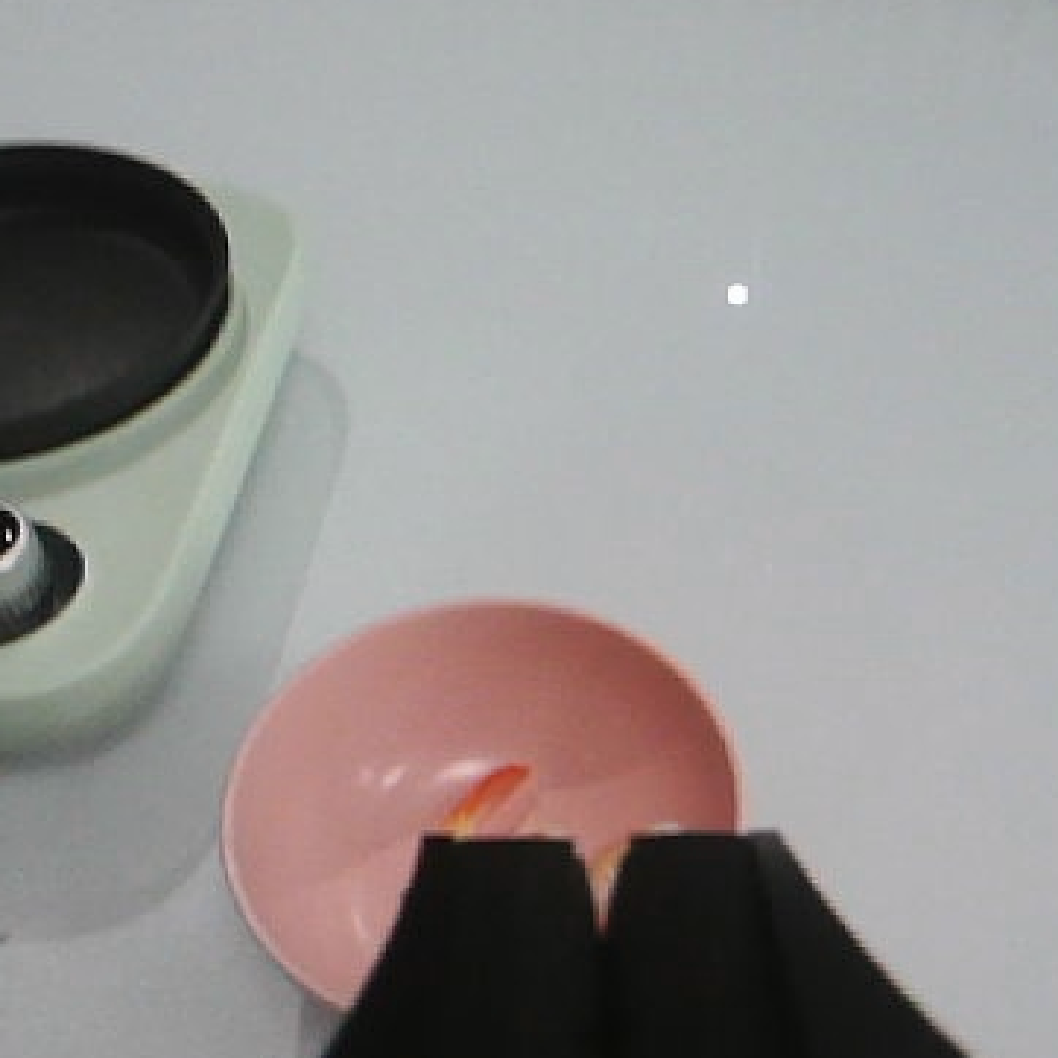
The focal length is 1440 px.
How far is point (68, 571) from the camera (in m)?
0.424
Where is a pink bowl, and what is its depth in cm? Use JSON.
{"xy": [445, 697], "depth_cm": 42.6}
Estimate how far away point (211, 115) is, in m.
0.713
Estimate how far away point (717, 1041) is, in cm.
9.0
